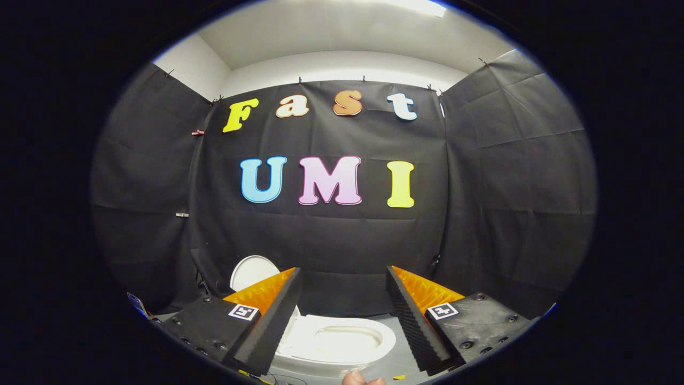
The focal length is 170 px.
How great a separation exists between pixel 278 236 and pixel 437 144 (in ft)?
4.272

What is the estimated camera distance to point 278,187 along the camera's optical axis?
40.44 inches

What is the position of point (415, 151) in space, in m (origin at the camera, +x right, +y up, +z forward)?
(0.453, 0.331, 1.044)

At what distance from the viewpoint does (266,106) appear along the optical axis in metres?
1.033

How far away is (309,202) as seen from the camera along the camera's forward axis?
1.027 metres

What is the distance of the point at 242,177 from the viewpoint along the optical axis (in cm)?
101.9

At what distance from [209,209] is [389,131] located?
1459 millimetres

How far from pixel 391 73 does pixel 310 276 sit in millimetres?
2004

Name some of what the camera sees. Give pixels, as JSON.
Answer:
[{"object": "small yellow scrap", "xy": [398, 377]}]

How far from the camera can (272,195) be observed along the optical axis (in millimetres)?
1025

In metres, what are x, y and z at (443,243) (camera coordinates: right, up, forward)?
(0.671, -0.386, 1.020)

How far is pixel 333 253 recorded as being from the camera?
1.015 m

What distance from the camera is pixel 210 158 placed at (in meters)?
0.996

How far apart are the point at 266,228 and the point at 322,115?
0.939 meters

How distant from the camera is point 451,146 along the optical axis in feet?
3.295
